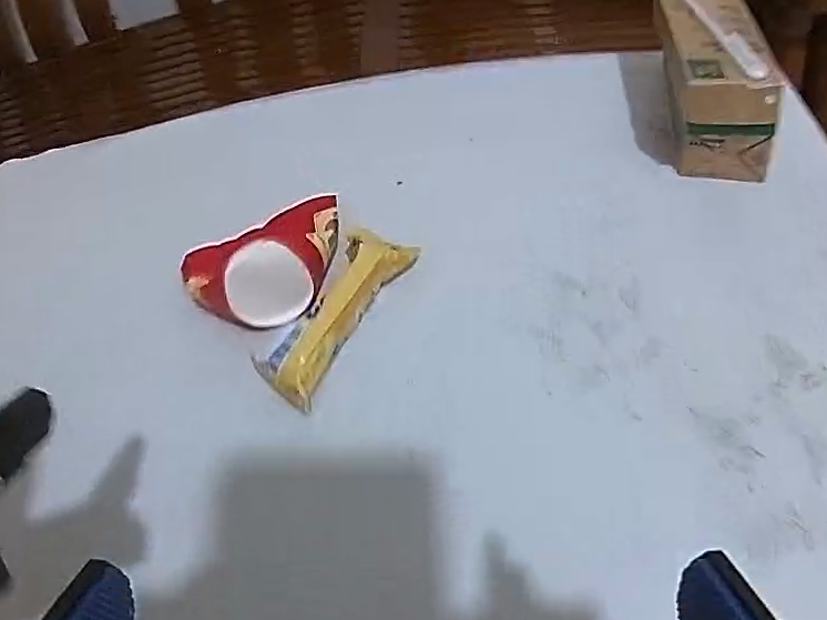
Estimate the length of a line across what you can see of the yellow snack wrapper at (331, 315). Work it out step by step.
True size: about 9.3 cm
Edge pixels: (277, 392), (384, 241)
Size in the image = sqrt((384 - 277)^2 + (392 - 241)^2) = 185 px
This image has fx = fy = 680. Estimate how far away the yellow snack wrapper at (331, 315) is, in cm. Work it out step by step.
Depth = focal length * true size / size in the image = 680 * 9.3 / 185 = 34.2 cm
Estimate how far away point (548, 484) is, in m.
0.289
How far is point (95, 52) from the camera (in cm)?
115.7
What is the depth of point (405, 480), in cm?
30.2
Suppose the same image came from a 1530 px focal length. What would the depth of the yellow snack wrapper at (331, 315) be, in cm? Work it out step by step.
Depth = focal length * true size / size in the image = 1530 * 9.3 / 185 = 76.9 cm
